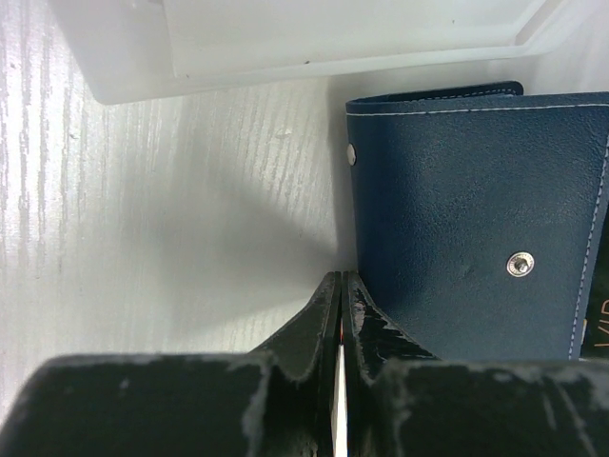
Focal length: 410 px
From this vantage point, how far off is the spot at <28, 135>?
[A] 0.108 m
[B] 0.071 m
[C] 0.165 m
A
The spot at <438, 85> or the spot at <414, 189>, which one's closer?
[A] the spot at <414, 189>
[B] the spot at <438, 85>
A
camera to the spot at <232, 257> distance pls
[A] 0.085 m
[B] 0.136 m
B
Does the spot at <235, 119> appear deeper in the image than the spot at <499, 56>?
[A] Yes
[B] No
B
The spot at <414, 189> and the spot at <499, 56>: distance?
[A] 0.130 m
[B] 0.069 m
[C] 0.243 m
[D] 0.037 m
B
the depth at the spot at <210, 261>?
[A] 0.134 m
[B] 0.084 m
A
